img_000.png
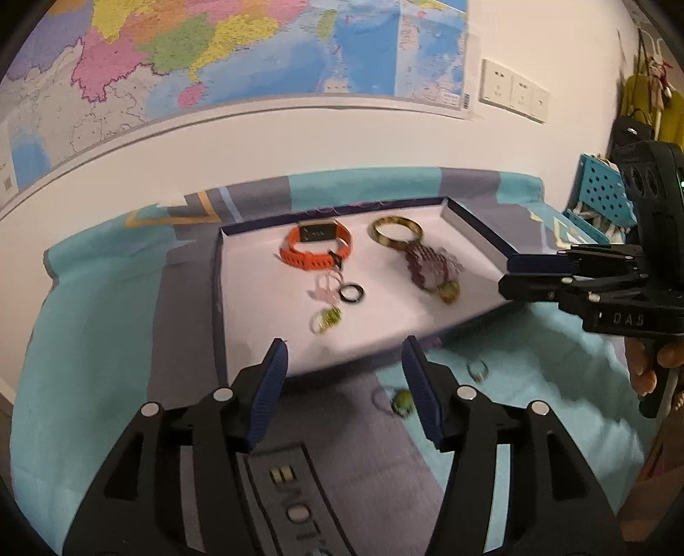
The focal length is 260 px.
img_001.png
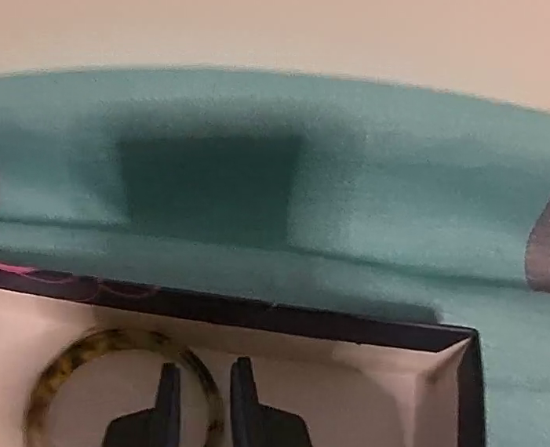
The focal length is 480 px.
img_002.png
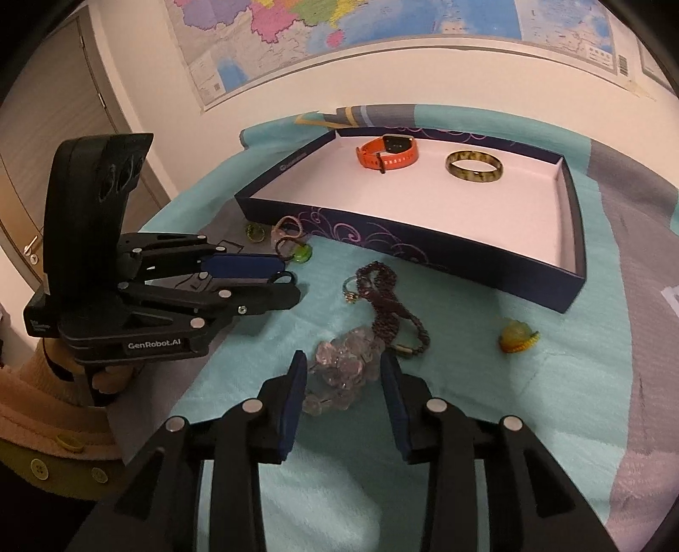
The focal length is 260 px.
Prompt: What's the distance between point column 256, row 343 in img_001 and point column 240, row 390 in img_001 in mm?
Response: about 38 mm

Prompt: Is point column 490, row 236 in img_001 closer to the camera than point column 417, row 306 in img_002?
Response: nope

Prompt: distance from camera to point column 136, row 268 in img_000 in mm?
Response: about 249 mm

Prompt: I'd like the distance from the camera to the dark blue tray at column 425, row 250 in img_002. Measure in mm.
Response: about 151 mm

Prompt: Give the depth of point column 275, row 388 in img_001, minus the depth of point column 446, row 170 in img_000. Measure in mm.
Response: -272 mm

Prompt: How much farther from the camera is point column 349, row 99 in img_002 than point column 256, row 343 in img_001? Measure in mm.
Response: 211 mm

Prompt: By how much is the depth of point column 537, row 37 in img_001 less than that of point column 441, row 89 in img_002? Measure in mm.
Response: 110 mm

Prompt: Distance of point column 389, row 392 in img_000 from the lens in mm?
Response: about 166 mm

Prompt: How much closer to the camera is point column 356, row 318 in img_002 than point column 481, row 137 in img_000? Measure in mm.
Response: 253 mm

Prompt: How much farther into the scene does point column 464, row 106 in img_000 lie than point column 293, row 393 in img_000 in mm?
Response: about 199 mm

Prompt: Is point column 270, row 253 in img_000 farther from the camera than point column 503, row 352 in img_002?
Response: yep

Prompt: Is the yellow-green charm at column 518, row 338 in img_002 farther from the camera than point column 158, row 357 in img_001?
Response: nope

